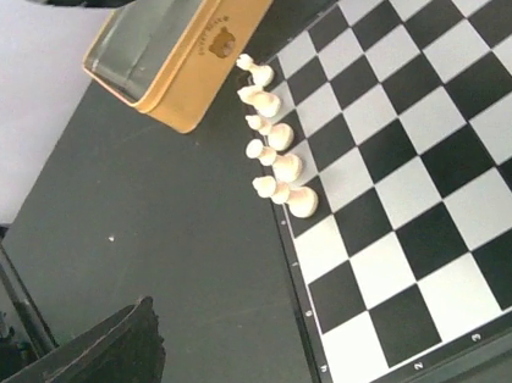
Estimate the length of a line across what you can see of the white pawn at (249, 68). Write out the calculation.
Physical size ≈ 3.0 cm
Endpoints: (236, 61), (270, 80)
Size in the image = √((270 - 236)² + (80 - 61)²) = 39 px
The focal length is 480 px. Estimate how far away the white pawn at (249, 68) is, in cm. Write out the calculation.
Depth = focal length × physical size / size in the image = 480 × 3.0 / 39 = 36.9 cm
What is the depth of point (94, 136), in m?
0.57
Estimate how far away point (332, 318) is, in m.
0.26
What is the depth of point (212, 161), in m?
0.41
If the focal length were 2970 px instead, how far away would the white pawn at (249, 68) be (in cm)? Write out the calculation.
Depth = focal length × physical size / size in the image = 2970 × 3.0 / 39 = 228.5 cm
